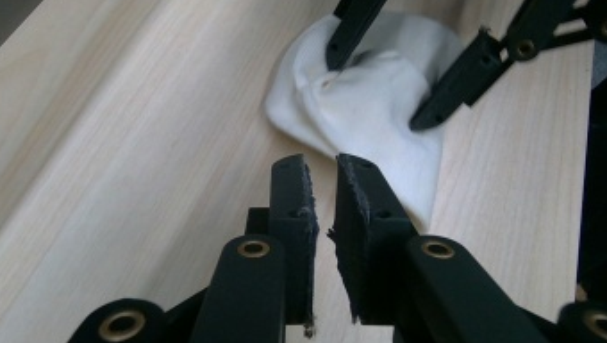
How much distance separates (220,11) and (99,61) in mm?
58

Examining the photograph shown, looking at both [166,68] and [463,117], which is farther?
[463,117]

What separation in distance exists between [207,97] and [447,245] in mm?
119

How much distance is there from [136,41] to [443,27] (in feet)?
0.43

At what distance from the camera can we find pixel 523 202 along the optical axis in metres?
0.17

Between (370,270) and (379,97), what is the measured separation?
0.08 metres

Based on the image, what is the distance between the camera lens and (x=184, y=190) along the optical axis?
0.14 m

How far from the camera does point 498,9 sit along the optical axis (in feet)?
0.69

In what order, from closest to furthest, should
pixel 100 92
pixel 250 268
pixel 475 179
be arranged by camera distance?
pixel 250 268 → pixel 100 92 → pixel 475 179

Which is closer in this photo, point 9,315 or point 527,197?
point 9,315

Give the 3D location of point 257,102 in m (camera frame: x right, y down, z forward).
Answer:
(-0.019, -0.029, 0.162)

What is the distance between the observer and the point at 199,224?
140 mm

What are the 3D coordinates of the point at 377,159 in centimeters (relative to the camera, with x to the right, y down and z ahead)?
(2.4, -0.4, 12.9)

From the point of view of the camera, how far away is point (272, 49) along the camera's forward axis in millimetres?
173

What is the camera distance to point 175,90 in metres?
0.16

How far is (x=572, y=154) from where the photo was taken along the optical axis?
0.610 ft

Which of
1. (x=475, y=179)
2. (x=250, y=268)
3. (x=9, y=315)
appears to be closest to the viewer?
(x=250, y=268)

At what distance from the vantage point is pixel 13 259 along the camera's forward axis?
0.406 ft

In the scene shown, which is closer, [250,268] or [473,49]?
[250,268]

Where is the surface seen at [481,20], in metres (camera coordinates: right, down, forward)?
(0.094, -0.080, 0.206)

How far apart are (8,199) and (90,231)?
30mm

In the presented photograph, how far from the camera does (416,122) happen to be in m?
0.14

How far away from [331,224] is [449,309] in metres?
0.09
